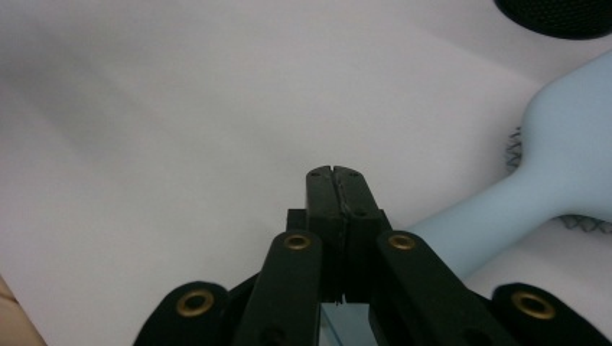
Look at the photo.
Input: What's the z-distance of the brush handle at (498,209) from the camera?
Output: Around 0.117 metres
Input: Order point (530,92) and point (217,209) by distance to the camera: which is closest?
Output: Point (217,209)
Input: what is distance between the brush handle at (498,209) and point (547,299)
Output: Around 0.070 metres
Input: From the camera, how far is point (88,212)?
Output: Around 0.147 metres
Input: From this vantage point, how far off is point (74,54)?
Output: Around 0.202 metres
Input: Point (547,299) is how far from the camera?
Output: Around 0.054 metres
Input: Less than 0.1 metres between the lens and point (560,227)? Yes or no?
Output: No
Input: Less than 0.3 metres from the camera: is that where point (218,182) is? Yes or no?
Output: Yes
